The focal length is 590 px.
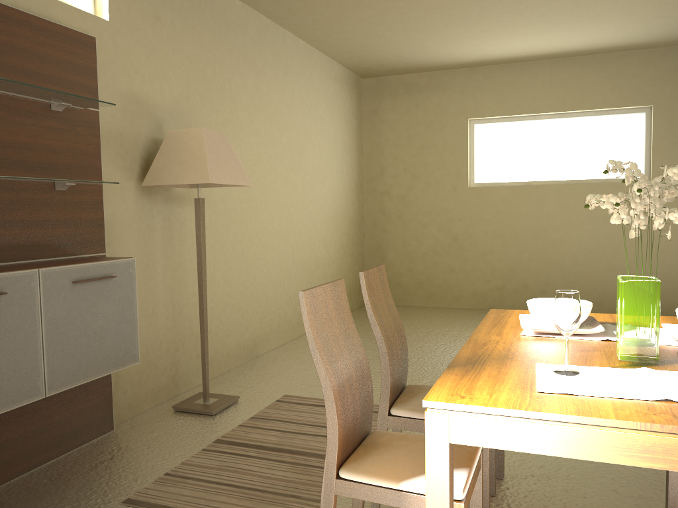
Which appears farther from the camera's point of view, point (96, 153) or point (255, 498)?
point (96, 153)

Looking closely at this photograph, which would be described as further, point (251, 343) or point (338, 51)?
point (338, 51)

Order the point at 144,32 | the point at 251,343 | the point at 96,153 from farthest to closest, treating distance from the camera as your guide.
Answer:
1. the point at 251,343
2. the point at 144,32
3. the point at 96,153

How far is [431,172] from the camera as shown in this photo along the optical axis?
7.46m

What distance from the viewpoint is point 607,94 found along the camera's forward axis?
6674 millimetres

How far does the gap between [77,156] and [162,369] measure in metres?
1.51

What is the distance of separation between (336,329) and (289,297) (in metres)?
3.79

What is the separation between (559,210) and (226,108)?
4.24 meters

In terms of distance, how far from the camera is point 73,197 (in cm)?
315

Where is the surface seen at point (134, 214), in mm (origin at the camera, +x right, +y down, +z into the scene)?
(-1272, -245, 3646)

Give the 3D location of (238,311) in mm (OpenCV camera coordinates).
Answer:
(-824, 471, 4826)

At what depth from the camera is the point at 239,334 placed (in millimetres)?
4835

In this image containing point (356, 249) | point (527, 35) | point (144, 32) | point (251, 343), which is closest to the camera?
point (144, 32)

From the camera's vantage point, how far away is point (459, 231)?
7389 millimetres

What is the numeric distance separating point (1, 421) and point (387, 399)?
184 cm

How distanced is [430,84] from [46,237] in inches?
218

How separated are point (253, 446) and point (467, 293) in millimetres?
4757

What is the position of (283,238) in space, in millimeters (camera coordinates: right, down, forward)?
(-526, -148, 5582)

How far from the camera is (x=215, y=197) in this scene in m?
4.49

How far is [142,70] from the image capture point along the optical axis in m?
3.70

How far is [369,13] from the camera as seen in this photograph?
203 inches

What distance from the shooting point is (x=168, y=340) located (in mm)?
3975

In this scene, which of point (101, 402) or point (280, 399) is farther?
point (280, 399)
